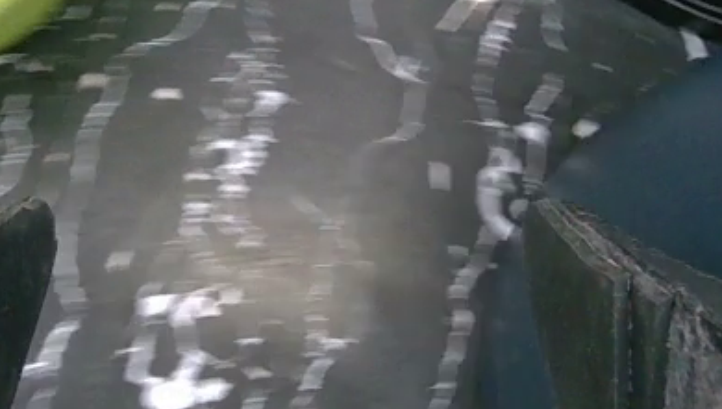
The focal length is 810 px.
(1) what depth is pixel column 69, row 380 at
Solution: 267 millimetres from the camera.
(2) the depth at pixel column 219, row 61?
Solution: About 289 millimetres from the camera.
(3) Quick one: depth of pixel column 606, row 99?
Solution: I'd estimate 305 millimetres.
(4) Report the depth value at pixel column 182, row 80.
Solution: Approximately 286 millimetres.
